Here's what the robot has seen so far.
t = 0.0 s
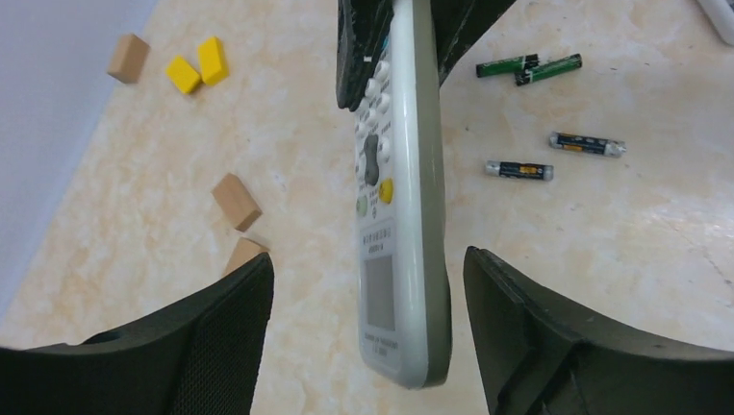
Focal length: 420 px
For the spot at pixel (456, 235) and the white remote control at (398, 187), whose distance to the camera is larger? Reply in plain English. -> I'd go with the spot at pixel (456, 235).
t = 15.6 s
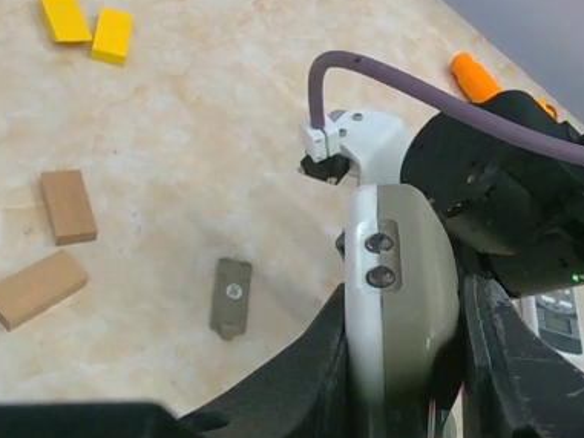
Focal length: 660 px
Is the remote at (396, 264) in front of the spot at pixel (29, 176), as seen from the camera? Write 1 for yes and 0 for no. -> 1
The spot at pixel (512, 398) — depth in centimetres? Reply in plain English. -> The spot at pixel (512, 398) sits about 8.5 cm away.
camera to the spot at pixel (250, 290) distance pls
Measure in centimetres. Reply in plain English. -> I'd say 48.5 cm.
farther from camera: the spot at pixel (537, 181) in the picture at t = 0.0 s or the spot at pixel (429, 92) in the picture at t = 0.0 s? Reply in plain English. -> The spot at pixel (537, 181) in the picture at t = 0.0 s, by depth.
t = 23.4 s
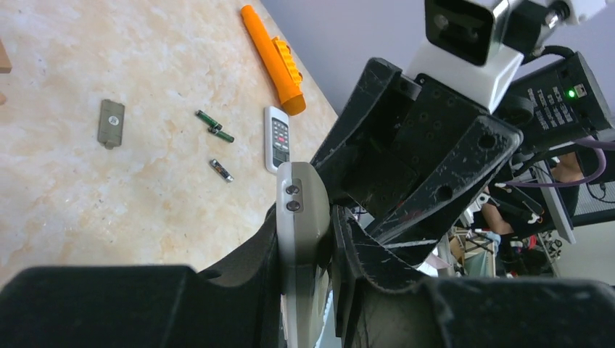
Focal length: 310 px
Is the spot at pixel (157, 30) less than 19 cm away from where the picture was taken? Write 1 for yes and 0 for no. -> 0
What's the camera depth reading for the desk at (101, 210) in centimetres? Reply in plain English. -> 33.3 cm.
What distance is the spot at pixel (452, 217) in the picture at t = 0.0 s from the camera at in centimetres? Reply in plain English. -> It's about 28.6 cm away.
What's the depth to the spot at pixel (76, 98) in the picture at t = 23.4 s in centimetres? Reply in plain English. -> Approximately 34.6 cm.
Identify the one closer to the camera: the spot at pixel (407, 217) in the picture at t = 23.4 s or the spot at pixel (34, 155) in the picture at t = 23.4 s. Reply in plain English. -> The spot at pixel (407, 217) in the picture at t = 23.4 s, it seems.
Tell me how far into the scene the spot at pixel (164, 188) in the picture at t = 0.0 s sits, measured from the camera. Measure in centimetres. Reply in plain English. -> 41.8 cm.
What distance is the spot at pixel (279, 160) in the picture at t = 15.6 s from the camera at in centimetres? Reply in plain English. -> Approximately 55.9 cm.
